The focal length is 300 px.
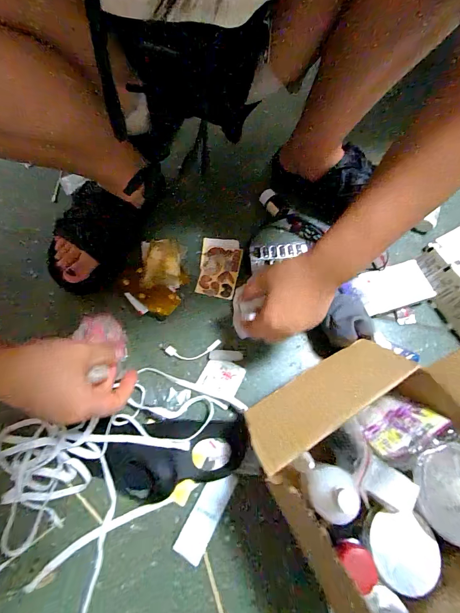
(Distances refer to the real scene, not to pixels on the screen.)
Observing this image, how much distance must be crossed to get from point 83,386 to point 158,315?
12.7 cm

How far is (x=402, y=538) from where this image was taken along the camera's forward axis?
0.34 metres

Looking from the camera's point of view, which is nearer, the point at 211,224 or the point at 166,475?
the point at 166,475

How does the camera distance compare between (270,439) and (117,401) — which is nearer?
(270,439)

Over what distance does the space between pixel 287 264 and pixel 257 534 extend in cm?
29.7

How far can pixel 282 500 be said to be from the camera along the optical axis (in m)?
0.37

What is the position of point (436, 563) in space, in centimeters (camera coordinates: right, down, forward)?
(18.9, 23.1, 31.6)

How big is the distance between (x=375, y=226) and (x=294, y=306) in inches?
4.36

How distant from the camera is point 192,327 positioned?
1.455 ft

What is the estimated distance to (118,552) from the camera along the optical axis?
0.37 metres

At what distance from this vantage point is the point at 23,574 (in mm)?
365

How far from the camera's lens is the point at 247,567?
36.6cm

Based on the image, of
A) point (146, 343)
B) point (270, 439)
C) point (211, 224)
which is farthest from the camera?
point (211, 224)

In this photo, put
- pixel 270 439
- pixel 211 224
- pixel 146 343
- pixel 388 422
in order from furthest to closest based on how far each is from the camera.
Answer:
1. pixel 211 224
2. pixel 146 343
3. pixel 388 422
4. pixel 270 439

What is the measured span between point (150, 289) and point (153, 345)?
81 mm

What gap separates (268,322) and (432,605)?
0.31 metres

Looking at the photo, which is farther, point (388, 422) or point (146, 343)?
point (146, 343)

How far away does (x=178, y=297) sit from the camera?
454mm

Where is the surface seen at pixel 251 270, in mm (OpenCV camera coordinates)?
(33, -60, 465)

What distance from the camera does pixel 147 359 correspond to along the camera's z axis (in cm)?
42.6

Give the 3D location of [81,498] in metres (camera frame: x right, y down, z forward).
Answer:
(-0.170, 0.212, 0.381)

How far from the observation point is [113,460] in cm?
38.2

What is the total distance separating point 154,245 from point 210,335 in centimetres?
16.7
